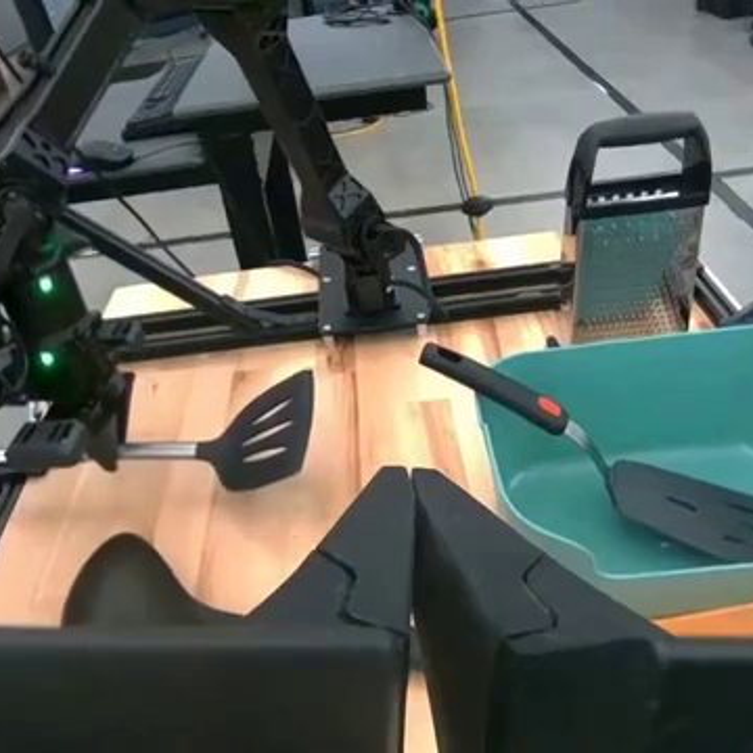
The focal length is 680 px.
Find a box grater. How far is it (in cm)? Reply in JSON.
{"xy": [636, 216], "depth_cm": 58.4}
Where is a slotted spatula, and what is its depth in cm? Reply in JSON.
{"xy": [728, 523], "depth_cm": 50.0}
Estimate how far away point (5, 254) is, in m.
0.47
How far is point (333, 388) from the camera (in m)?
0.72
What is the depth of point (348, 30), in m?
1.39
